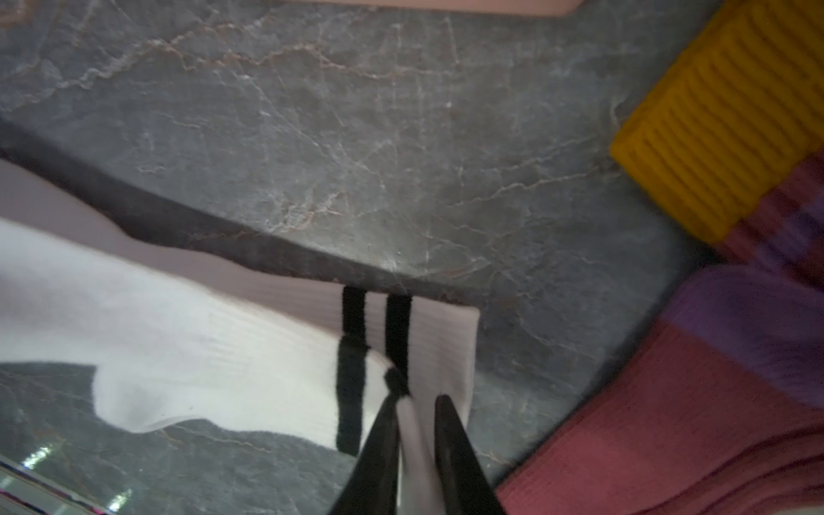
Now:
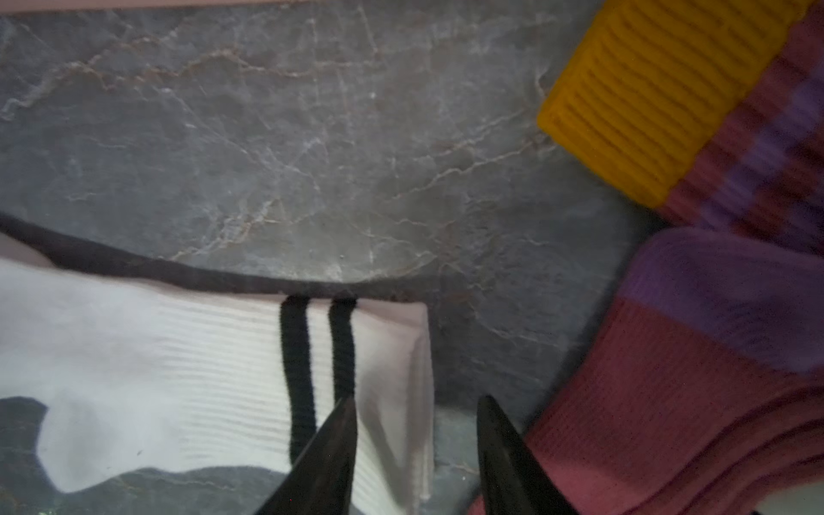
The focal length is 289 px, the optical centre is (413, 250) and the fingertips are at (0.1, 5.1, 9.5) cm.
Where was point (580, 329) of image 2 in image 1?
[618, 345]
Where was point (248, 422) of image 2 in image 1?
[295, 397]
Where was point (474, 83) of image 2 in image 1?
[550, 105]
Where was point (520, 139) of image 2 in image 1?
[588, 163]
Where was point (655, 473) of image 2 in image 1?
[673, 482]
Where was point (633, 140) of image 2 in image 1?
[701, 179]
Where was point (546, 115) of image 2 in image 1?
[622, 146]
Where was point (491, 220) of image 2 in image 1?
[547, 235]
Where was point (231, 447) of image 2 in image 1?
[274, 415]
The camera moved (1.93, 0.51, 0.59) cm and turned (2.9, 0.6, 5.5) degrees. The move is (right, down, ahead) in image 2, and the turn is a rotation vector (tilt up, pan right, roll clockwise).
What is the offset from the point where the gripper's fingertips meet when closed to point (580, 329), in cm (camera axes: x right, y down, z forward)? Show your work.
Same point in image 1: (618, 345)
Lens distortion: small
With the camera's turn undone = (618, 345) rotated by (-2.9, -0.6, -5.5) degrees = (626, 340)
Disparity in x = 626 - 580 = 46 px
Pixels from centre = 626 - 413 = 213 px
Depth = (focal length · move right - pixels from centre · move ahead) / disparity = (289 · 1.93 - 213 · 0.59) / 46 = (557.77 - 125.67) / 46 = 432.1 / 46 = 9.4 cm
Right of the camera ≈ 5.4 cm
Down from the camera ≈ 2.4 cm
From the fingertips = (right, down, depth) - fingertips = (5.4, 2.4, 9.4) - (0.1, 5.1, 9.5) = (5.3, -2.7, -0.1) cm
Between the fingers? no
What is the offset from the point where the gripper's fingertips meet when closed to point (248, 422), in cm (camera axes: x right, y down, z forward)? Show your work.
Same point in image 1: (295, 397)
Lens distortion: small
With the camera's turn undone = (295, 397) rotated by (-2.9, -0.6, -5.5) degrees = (304, 428)
Disparity in x = 304 - 248 = 56 px
Pixels from centre = 304 - 413 = -109 px
Depth = (focal length · move right - pixels from centre · move ahead) / disparity = (289 · 1.93 - (-109) · 0.59) / 56 = (557.77 - (-64.31)) / 56 = 622.08 / 56 = 11.1 cm
Right of the camera ≈ -6.4 cm
Down from the camera ≈ 6.2 cm
From the fingertips = (right, down, depth) - fingertips = (-6.4, 6.2, 11.1) - (0.1, 5.1, 9.5) = (-6.5, 1.1, 1.6) cm
Between the fingers? no
